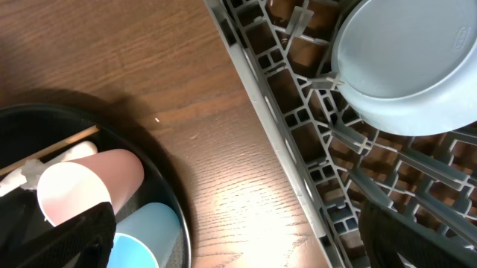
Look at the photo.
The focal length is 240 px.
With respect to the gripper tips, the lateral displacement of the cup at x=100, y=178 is 12.2 cm left.
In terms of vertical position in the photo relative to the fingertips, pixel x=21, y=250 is further down.
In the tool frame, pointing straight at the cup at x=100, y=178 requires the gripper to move down.
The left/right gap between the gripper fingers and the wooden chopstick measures 17.3 cm left.
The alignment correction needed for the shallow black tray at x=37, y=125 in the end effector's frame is 25.6 cm left and 4.8 cm down.
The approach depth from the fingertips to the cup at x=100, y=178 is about 10.6 cm.
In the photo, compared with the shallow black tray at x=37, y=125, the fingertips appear lower.
